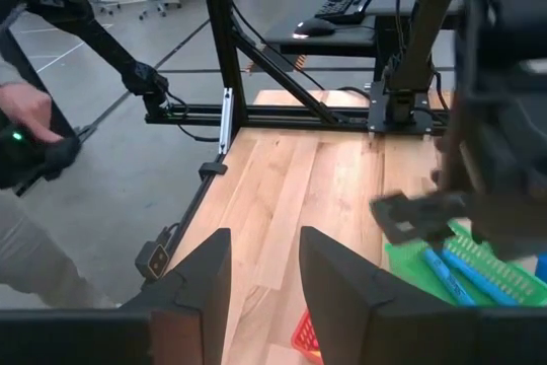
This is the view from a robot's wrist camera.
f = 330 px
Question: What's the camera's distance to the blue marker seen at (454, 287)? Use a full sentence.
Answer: Measured from the camera, the blue marker seen at (454, 287) is 43.0 cm away.

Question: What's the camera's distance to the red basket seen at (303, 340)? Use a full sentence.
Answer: Measured from the camera, the red basket is 39.5 cm away.

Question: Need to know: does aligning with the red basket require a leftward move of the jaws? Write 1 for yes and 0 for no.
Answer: 0

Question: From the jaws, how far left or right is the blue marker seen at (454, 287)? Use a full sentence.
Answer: Relative to the jaws, the side-to-side position of the blue marker seen at (454, 287) is 27.8 cm right.

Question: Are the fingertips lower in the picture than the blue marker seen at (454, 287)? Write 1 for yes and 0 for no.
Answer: 0.

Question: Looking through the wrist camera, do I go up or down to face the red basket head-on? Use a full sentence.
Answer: In my own camera frame, to point at the red basket I have to go down.

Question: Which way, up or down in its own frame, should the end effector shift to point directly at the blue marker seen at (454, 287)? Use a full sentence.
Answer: For pointing at the blue marker seen at (454, 287), the required vertical shift in the end effector's frame is down.

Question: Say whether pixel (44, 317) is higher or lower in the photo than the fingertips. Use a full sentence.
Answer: In the photo, pixel (44, 317) appears lower than the fingertips.

